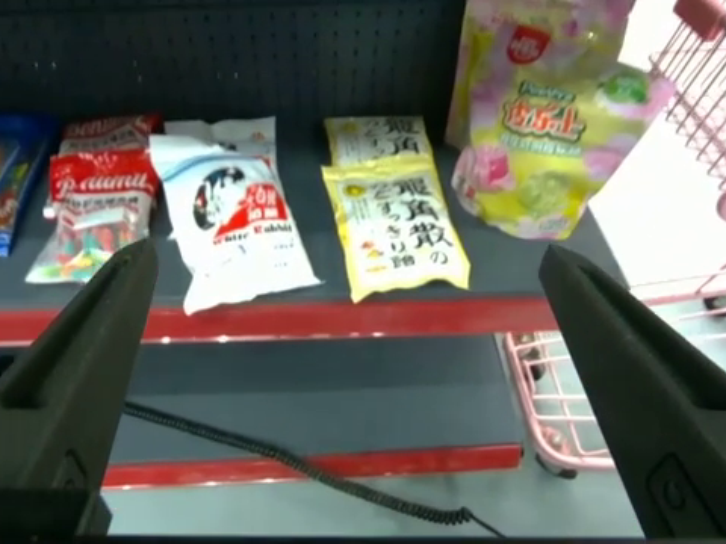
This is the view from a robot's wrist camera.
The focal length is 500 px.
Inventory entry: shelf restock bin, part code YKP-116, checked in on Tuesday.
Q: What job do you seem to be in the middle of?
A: Handling bagged goods on a shelf
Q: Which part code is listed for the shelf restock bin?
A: The part code listed is YKP-116.
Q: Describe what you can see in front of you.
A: Between two dark gripper fingers, several colorful packaged sweets sit on a dark shelf with a red front edge, with a pink wire cart off to the right.
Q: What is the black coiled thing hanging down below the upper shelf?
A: A coiled cable
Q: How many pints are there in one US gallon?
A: Eight pints
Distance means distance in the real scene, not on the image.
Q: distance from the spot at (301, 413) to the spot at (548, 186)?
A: 48.7 centimeters
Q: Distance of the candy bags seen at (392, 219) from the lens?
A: 51.8 centimeters
